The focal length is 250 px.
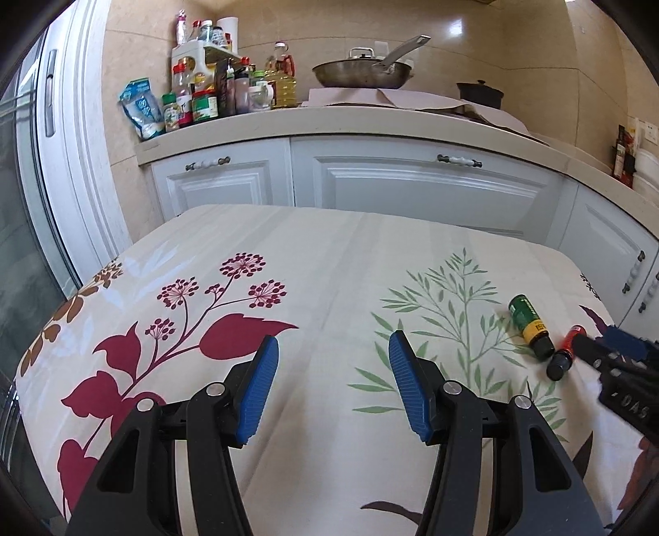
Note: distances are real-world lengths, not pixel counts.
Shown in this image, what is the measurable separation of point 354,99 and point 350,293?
55.7 cm

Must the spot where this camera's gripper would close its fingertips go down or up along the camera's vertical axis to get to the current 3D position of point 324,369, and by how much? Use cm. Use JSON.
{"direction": "down", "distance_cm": 3.2}

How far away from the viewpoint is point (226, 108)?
19.40 inches

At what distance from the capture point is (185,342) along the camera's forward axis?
0.620 ft

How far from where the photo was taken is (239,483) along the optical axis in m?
0.10

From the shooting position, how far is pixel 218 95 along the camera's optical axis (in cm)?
46.9

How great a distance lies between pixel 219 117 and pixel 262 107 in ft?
0.40

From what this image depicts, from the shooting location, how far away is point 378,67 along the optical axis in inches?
19.58

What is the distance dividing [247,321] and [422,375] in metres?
0.17

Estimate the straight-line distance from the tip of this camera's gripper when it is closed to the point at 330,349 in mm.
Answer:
61

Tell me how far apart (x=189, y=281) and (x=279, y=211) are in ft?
0.69

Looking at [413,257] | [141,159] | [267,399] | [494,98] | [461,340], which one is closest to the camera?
[267,399]

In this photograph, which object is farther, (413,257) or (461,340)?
(413,257)

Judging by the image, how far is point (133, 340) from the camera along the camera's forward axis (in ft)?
0.60

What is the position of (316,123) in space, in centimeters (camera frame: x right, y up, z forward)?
(-3.4, 31.6, 45.3)

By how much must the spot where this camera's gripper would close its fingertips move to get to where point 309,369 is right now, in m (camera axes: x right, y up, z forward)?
(-0.016, -0.031, 0.042)

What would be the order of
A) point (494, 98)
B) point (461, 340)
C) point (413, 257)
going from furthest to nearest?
1. point (494, 98)
2. point (413, 257)
3. point (461, 340)

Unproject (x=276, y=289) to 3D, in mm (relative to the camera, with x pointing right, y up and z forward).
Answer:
(-57, -12, 248)

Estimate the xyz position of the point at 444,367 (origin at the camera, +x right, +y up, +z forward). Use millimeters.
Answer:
(84, -68, 168)

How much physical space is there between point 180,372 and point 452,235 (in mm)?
375

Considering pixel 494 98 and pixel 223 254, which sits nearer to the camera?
pixel 223 254

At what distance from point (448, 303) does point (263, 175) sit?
47.7cm

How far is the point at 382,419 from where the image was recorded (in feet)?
0.46

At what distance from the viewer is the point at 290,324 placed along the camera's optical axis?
20.9cm

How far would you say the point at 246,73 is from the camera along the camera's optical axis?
467 millimetres

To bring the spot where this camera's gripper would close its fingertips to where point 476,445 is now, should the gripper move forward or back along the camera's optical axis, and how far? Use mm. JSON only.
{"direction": "back", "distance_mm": 83}

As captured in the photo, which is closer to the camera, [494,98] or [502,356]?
[502,356]
